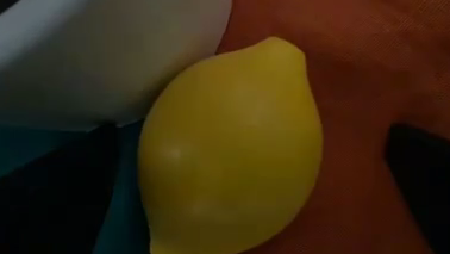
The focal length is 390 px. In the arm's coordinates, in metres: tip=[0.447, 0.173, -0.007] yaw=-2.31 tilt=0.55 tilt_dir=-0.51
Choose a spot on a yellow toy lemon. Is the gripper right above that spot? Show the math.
Yellow toy lemon: at (231, 153)
Spot straight below the gripper: (257, 147)
Gap right in the picture: about -0.004 m
Gap up in the picture: about -0.002 m
Picture right, in the arm's axes = (cos(yaw), sin(yaw)) = (cos(-2.31), sin(-2.31)) = (-0.674, -0.739)
Picture up, in the arm's axes = (-sin(yaw), cos(yaw)) = (0.739, -0.674)
Move = gap right * picture right + gap up * picture up = -0.004 * (-0.674, -0.739) + (-0.002) * (0.739, -0.674) = (0.001, 0.004) m
Goal = tip + move = (0.447, 0.173) + (0.001, 0.004) = (0.448, 0.177) m
Length of the move = sqrt(0.001^2 + 0.004^2) = 0.004 m
Lined up (within 0.02 m)? 0.004 < 0.02, so yes
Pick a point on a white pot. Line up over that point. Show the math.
White pot: at (67, 64)
Spot straight below the gripper: (257, 147)
Gap right in the picture: about -0.026 m
Gap up in the picture: about 0.012 m
Picture right, in the arm's axes = (cos(yaw), sin(yaw)) = (cos(-2.31), sin(-2.31)) = (-0.674, -0.739)
Picture up, in the arm's axes = (-sin(yaw), cos(yaw)) = (0.739, -0.674)
Move = gap right * picture right + gap up * picture up = -0.026 * (-0.674, -0.739) + 0.012 * (0.739, -0.674) = (0.026, 0.011) m
Goal = tip + move = (0.447, 0.173) + (0.026, 0.011) = (0.473, 0.184) m
Length of the move = sqrt(0.026^2 + 0.011^2) = 0.028 m
Lined up already (within 0.02 m)? 0.028 >= 0.02, so no
